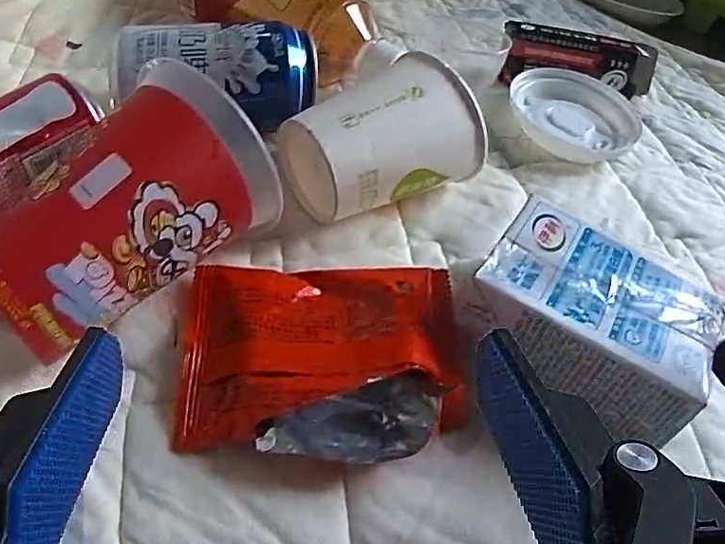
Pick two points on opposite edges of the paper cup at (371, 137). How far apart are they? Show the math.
Physical size ≈ 6.1 cm
Edge pixels: (353, 81), (393, 202)
Size in pixels = √((393 - 353)² + (202 - 81)²) = 127 px
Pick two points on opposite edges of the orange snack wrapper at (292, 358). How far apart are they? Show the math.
Physical size ≈ 10.8 cm
Edge pixels: (178, 358), (458, 358)
Size in pixels = 458 - 178 = 280 px
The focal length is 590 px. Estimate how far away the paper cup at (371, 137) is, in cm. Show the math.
Depth = focal length · physical size / size in pixels = 590 · 6.1 / 127 = 28.3 cm
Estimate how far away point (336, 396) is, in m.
0.19
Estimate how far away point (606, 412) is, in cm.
19.4
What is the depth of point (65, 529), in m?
0.16
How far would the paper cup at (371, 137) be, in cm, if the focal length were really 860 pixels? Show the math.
Depth = focal length · physical size / size in pixels = 860 · 6.1 / 127 = 41.3 cm
